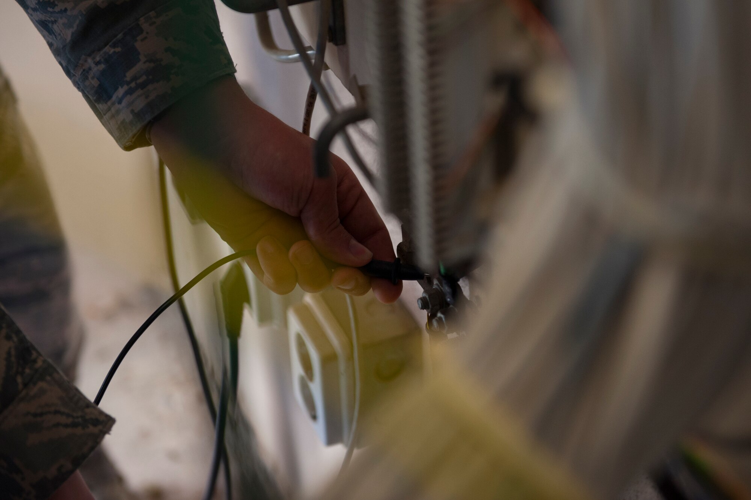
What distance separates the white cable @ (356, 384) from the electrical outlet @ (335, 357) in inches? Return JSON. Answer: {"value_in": 1.1}
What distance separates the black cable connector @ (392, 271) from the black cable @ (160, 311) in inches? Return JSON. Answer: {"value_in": 7.5}
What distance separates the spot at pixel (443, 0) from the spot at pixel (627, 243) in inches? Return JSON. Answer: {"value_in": 4.0}
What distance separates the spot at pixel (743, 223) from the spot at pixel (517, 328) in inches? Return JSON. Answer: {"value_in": 3.0}
